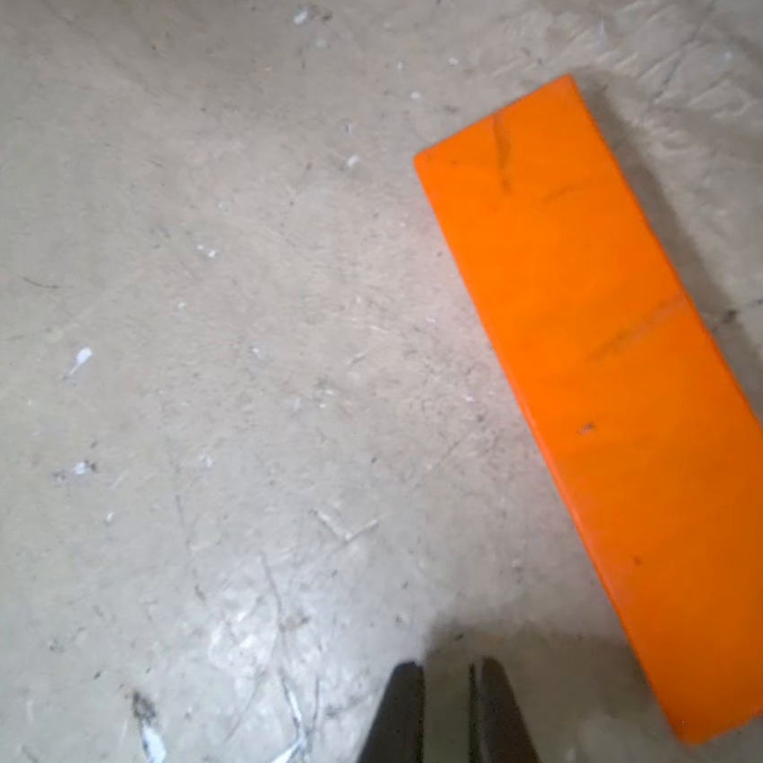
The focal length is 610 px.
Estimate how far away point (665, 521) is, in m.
0.084
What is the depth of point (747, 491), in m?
0.083
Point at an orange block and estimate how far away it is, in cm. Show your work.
Position in the image: (743, 620)
Edges: (548, 461), (725, 365)
Size in pixels = sqrt((725 - 548)^2 + (461 - 365)^2) = 201 px
Actual size ≈ 2.8 cm
Distance from the camera = focal length * actual size / size in pixels = 610 * 2.8 / 201 = 8.5 cm
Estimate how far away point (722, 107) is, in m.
0.106
